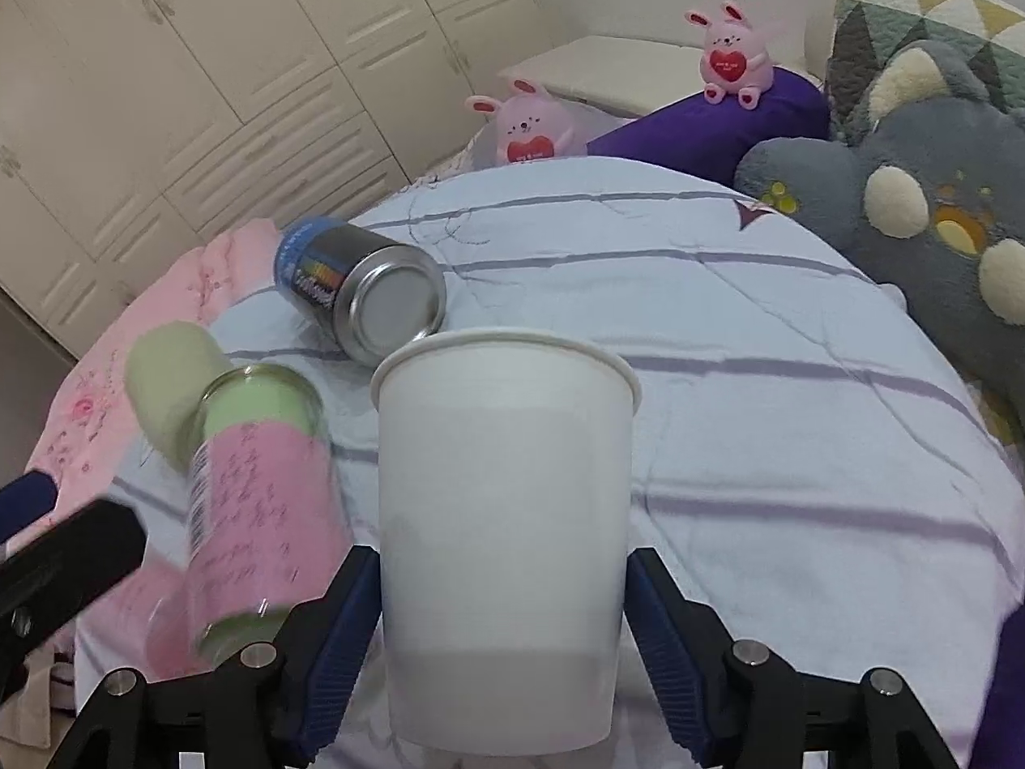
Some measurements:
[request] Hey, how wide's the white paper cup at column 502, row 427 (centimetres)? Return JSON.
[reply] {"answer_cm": 5.4}
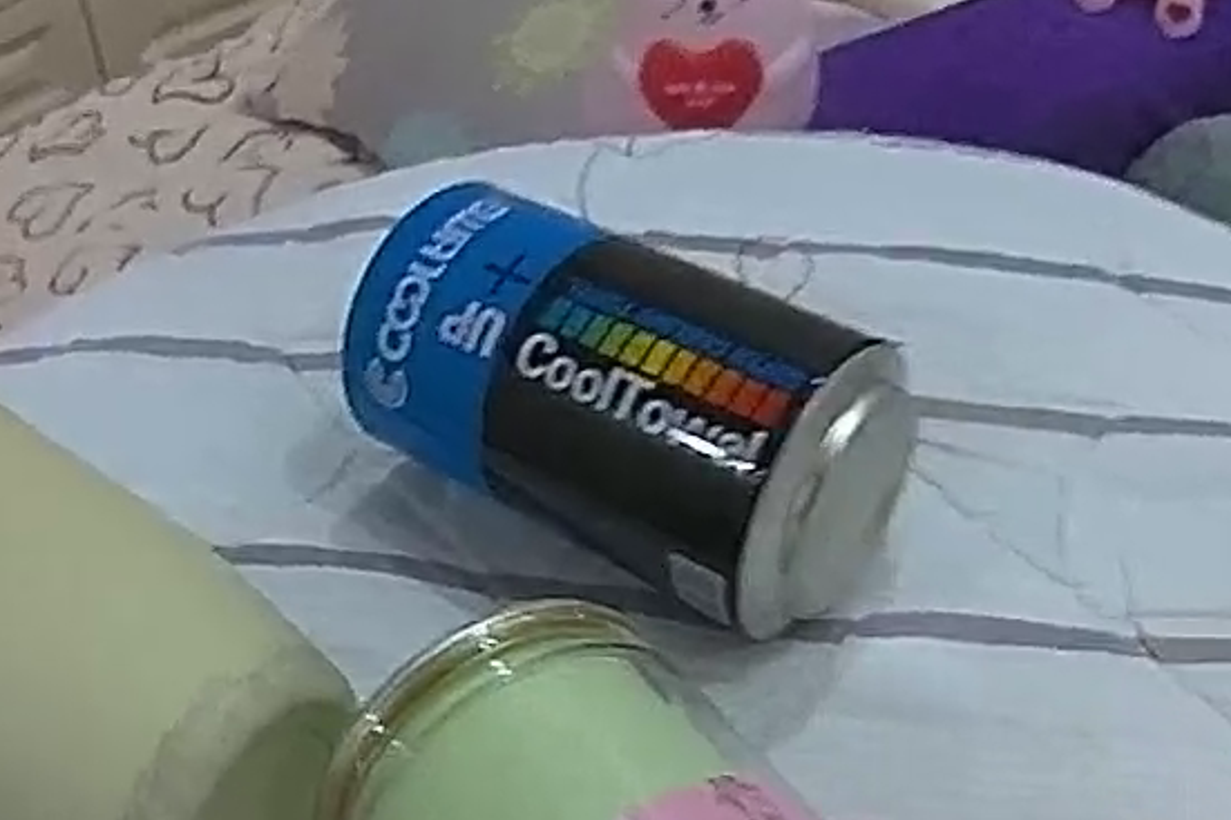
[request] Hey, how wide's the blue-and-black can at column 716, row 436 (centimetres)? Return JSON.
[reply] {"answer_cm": 5.8}
